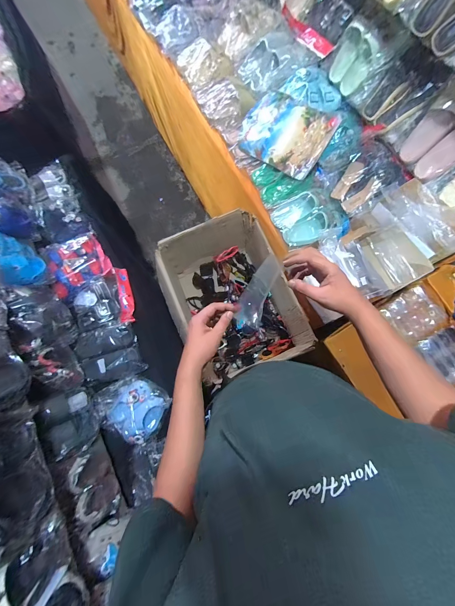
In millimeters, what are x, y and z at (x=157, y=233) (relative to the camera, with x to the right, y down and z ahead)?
(-470, -468, 1683)

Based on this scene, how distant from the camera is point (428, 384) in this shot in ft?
1.285

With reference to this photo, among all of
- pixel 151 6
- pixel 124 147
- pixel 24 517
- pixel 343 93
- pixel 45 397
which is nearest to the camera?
pixel 24 517

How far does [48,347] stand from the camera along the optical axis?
2.195 ft

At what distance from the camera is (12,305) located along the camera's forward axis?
2.056 feet

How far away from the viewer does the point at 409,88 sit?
77.3cm

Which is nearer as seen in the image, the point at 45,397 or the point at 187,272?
the point at 45,397

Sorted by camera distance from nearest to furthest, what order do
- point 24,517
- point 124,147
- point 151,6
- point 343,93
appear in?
point 24,517
point 343,93
point 151,6
point 124,147

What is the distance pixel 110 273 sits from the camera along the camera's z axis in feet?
2.790

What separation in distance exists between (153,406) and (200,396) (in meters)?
0.314

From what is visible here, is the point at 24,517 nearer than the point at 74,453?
Yes

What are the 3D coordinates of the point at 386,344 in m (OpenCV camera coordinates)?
(0.271, 0.071, 0.425)

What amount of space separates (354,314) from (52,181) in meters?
1.148

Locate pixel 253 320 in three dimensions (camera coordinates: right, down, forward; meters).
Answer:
(0.106, 0.070, 0.996)

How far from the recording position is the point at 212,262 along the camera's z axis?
1089 mm

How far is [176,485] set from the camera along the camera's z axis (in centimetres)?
38.2

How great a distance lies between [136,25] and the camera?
1.185 meters

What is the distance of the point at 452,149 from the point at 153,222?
5.093 feet

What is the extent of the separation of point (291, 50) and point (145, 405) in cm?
137.9

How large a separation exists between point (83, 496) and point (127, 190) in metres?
1.767

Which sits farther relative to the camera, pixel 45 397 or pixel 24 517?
pixel 45 397

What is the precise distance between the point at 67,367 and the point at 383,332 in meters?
0.758

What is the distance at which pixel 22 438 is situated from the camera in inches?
17.70
